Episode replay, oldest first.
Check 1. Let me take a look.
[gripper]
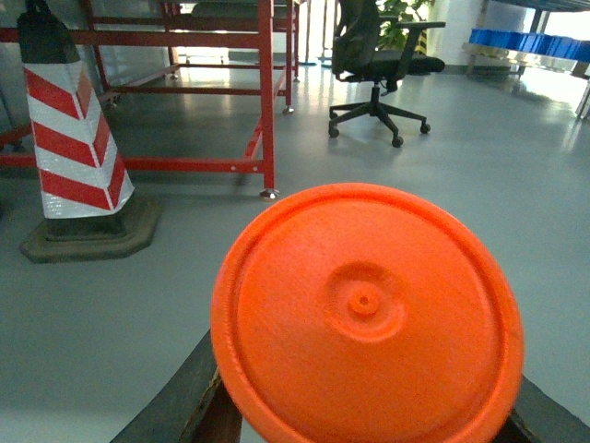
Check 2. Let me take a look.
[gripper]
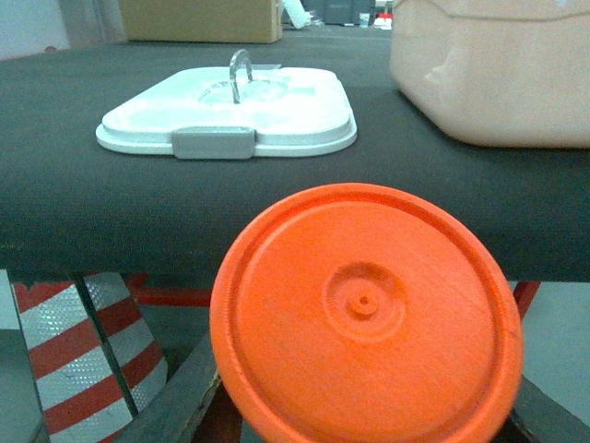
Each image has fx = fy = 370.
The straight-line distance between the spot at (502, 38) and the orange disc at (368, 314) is 26.8 cm.
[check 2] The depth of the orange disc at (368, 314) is 6.3 cm.
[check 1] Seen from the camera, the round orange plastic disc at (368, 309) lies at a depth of 6.3 cm.
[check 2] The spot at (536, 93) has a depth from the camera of 26.9 cm.
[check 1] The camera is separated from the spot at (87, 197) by 108.1 cm.
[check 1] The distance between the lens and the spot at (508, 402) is 6.0 cm.
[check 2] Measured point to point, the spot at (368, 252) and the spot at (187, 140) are 25.5 cm apart.
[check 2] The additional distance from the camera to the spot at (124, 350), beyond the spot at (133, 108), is 34.0 cm.
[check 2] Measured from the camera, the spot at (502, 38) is 25.1 cm away.
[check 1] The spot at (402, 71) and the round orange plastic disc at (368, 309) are 207.5 cm apart.
